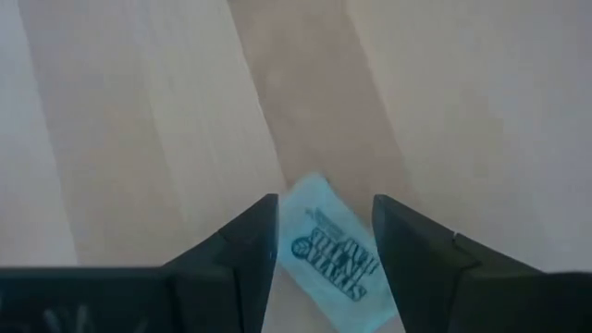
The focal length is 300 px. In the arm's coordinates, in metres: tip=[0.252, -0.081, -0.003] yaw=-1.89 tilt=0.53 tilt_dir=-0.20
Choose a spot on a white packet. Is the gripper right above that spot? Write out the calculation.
White packet: pixel (332, 244)
Where the gripper would land: (323, 216)
Offset right in the picture ≈ 0.003 m
Offset up in the picture ≈ -0.011 m
Picture right, in the arm's axes = (cos(yaw), sin(yaw)) = (cos(-1.89), sin(-1.89)) = (-0.314, -0.949)
Picture up, in the arm's axes = (-sin(yaw), cos(yaw)) = (0.949, -0.314)
Move = offset right × picture right + offset up × picture up = 0.003 × (-0.314, -0.949) + (-0.011) × (0.949, -0.314) = (-0.011, 0.001) m
New position = tip + move = (0.252, -0.081) + (-0.011, 0.001) = (0.241, -0.080) m
Length of the move = √((-0.011)² + 0.001²) = 0.011 m
Lined up (within 0.02 m)? 0.011 < 0.02, so yes
